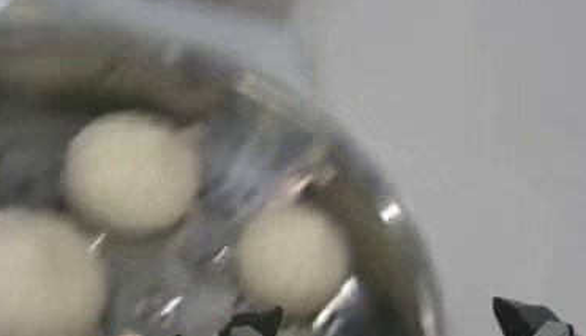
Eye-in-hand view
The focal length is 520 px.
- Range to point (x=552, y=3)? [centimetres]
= 48.7
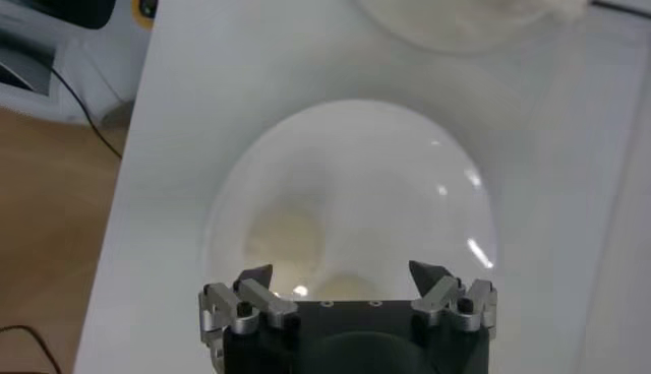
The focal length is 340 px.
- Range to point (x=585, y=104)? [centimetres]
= 42.4
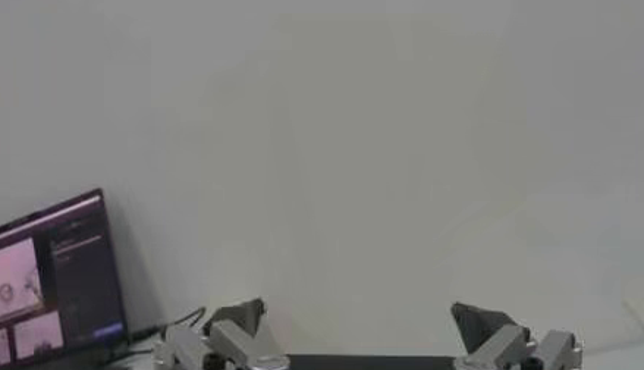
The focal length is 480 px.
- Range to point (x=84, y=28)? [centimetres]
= 78.5
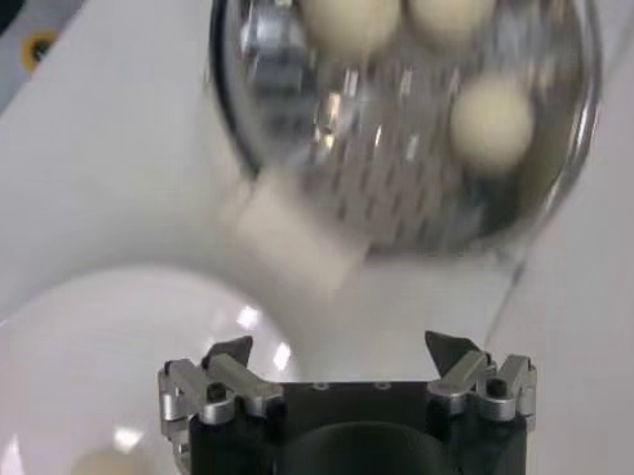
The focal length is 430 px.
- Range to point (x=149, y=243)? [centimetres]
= 41.5
